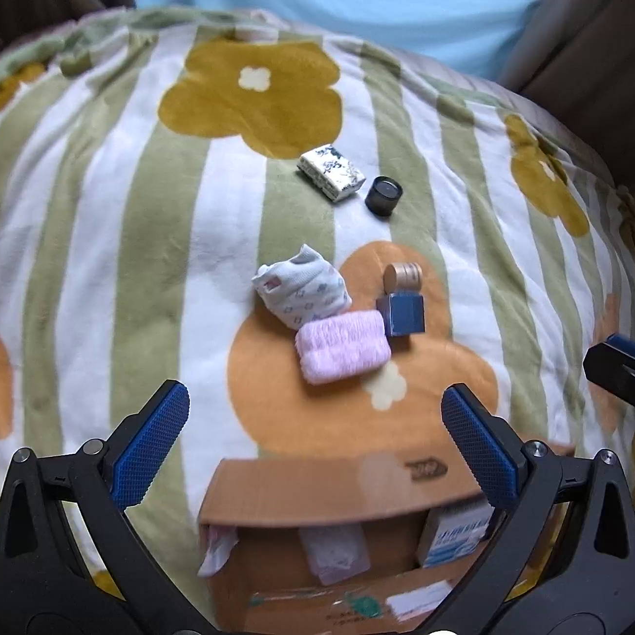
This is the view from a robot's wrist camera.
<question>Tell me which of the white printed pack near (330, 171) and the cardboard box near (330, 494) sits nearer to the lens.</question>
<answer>the cardboard box</answer>
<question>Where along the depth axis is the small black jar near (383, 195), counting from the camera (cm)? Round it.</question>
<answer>30 centimetres</answer>
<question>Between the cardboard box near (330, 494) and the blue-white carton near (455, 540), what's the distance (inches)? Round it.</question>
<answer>7 inches</answer>
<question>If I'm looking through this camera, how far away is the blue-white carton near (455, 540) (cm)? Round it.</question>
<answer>21 centimetres</answer>
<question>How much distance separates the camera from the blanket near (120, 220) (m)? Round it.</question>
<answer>0.23 metres</answer>
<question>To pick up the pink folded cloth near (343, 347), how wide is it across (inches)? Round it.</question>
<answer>2 inches</answer>
